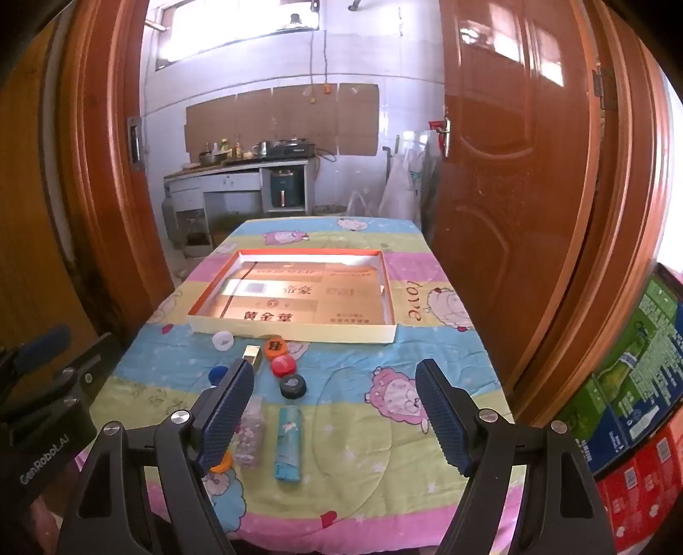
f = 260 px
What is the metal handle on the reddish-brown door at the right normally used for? Opening and closing the door
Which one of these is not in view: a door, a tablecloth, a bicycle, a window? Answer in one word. Bicycle
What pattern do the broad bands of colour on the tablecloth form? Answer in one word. Striped
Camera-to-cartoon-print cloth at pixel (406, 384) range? ~28.8 cm
